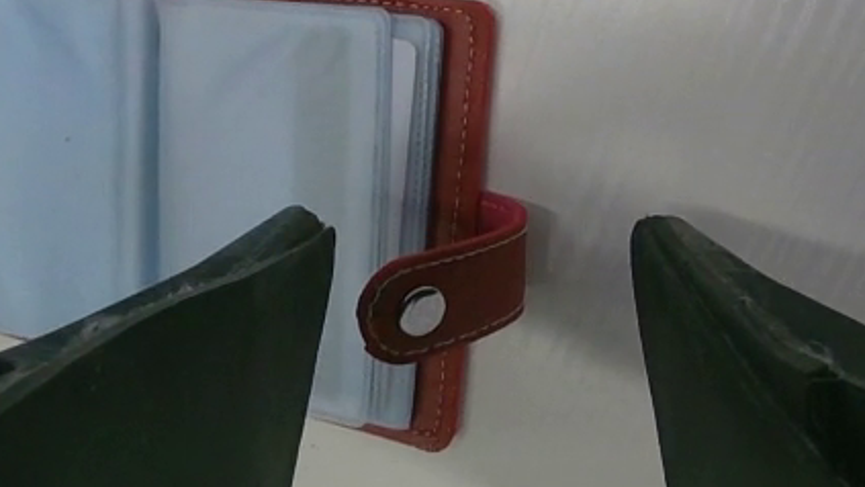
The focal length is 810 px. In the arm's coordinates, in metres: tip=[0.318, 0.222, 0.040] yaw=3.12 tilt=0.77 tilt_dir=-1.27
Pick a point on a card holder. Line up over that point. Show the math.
Card holder: pixel (121, 113)
Going straight down, the gripper lands at: (506, 204)
Offset right in the image ~ -0.097 m
Offset up in the image ~ 0.015 m
Image right, in the arm's axes = (cos(yaw), sin(yaw)) = (cos(3.12), sin(3.12)) = (-1.000, 0.022)
Image up, in the arm's axes = (-sin(yaw), cos(yaw)) = (-0.022, -1.000)
Move = offset right * image right + offset up * image up = -0.097 * (-1.000, 0.022) + 0.015 * (-0.022, -1.000) = (0.097, -0.017) m
New position = tip + move = (0.318, 0.222) + (0.097, -0.017) = (0.415, 0.205) m
Distance to move = sqrt(0.097**2 + (-0.017)**2) = 0.098 m
Lined up already (within 0.02 m)? 0.098 >= 0.02, so no
